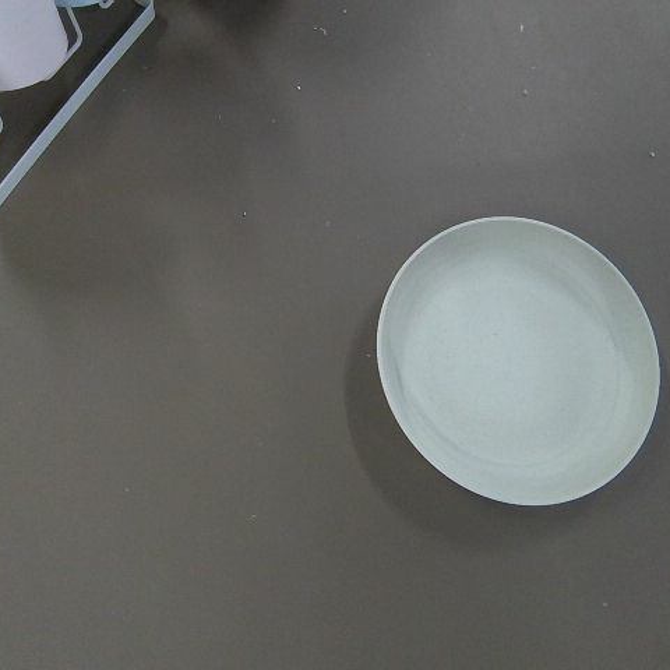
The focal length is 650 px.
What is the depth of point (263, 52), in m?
0.497
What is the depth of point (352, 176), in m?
0.482
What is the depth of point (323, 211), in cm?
47.2
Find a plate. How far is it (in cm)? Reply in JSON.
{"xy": [517, 356], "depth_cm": 46.0}
